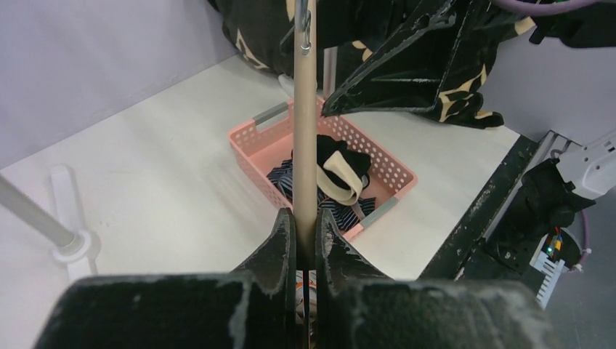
Q: Give me the depth of point (80, 242).
A: Its depth is about 48.5 centimetres.
Q: Compute the depth of point (341, 22) in camera coordinates.
A: It's about 27.5 centimetres away.
Q: In terms of depth, which comes first from the camera: point (353, 108) or point (102, 243)?
A: It's point (353, 108).
Q: Find the depth of point (451, 132).
A: Around 72.6 centimetres.
Q: From point (451, 132), how far is point (341, 22)?
A: My estimate is 54.1 centimetres.
Q: How much is the distance from point (102, 243) to point (512, 279)?
A: Somewhere around 68.2 centimetres.
